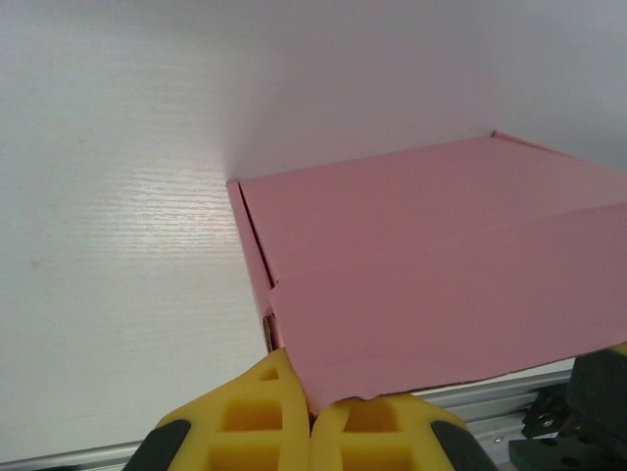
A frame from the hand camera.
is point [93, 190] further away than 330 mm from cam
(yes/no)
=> No.
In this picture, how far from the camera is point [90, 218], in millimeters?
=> 175 mm.
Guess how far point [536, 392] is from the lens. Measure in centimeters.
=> 39.2 cm.
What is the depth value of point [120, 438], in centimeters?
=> 25.3 cm.
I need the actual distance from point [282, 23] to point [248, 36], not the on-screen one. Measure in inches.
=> 0.6 in.
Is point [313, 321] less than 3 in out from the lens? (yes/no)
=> No.
